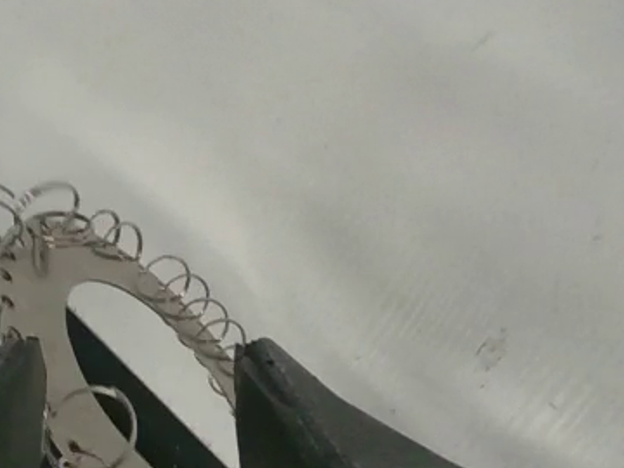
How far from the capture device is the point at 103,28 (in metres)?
0.46

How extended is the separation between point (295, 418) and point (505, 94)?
0.914 feet

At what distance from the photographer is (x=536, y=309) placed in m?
0.32

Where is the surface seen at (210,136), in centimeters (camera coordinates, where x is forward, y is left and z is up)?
(40.7, 5.6, 5.3)

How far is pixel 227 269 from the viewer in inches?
14.98

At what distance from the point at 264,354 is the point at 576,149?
0.783 ft

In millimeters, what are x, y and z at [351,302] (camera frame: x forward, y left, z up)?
(352, -16, -31)

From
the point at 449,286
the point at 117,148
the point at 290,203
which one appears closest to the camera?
the point at 449,286

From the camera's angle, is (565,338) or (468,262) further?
(468,262)

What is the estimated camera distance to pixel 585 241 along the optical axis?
323mm

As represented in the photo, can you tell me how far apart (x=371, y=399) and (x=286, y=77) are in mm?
170

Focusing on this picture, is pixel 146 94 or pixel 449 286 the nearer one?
pixel 449 286

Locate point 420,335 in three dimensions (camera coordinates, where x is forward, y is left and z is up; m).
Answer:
(0.336, -0.044, -0.044)

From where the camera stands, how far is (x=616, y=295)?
12.34 inches

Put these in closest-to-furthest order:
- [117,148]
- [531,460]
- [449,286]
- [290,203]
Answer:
[531,460] → [449,286] → [290,203] → [117,148]

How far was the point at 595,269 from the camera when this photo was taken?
0.32m

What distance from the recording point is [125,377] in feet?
1.27

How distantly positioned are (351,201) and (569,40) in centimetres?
11.2

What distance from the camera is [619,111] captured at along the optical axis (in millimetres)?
332

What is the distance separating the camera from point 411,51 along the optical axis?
0.38 metres

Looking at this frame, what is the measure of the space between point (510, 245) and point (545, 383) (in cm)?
5.8

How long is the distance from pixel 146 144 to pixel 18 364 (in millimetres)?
321
